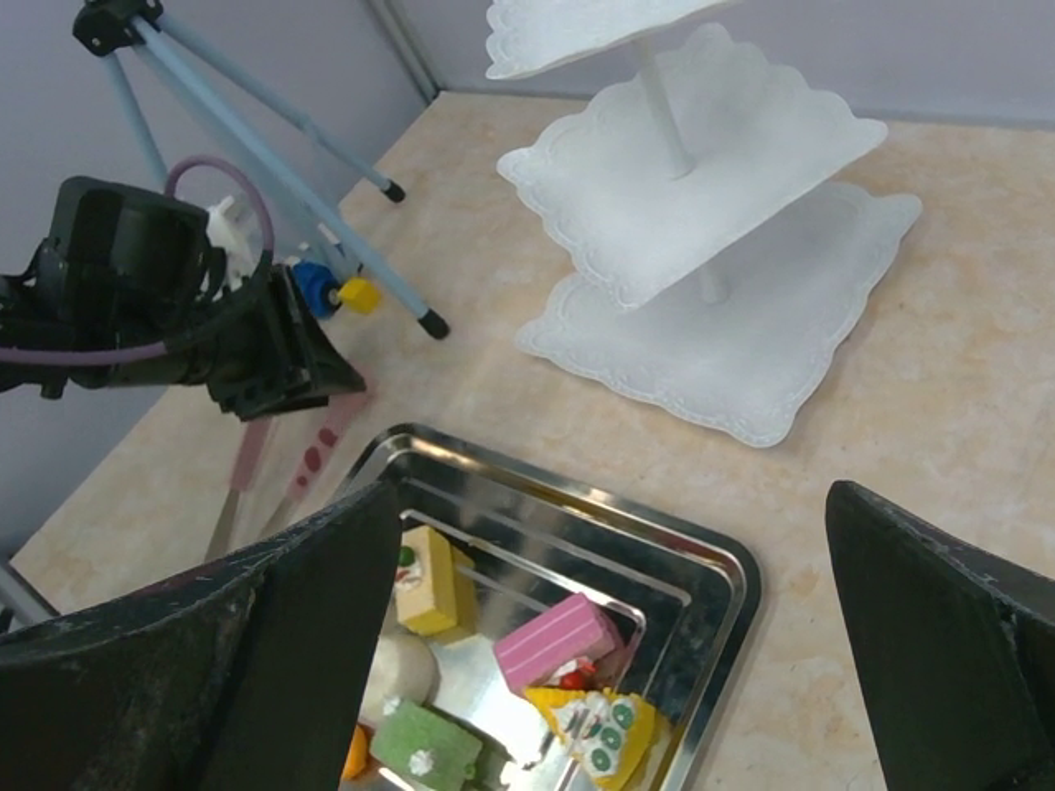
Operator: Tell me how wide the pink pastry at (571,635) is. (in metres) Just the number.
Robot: 0.034
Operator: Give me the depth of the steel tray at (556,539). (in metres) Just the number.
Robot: 0.493
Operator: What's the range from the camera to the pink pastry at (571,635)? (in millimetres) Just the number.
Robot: 422
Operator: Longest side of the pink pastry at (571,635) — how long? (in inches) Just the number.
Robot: 2.7
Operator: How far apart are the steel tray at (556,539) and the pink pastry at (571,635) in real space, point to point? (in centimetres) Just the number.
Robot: 8.5
